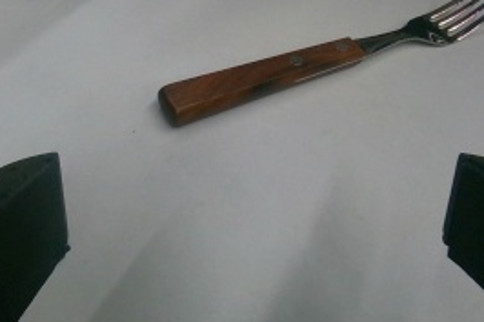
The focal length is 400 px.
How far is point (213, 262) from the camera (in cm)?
12.5
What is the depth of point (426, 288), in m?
0.129
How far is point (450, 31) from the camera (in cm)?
21.0
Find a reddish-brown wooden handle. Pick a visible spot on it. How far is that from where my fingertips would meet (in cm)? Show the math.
Where the fingertips would meet: pixel (252, 166), depth ≈ 11.4 cm
Reddish-brown wooden handle: pixel (197, 97), depth ≈ 15.4 cm
Forward = object depth - fingertip depth = 15.4 - 11.4 = 4.0 cm
Right of the fingertips ≈ -1.8 cm
Down from the fingertips ≈ -2.4 cm
Distance = √(forward² + right² + down²) = √(4.0² + (-1.8)² + (-2.4)²) = 5.0 cm
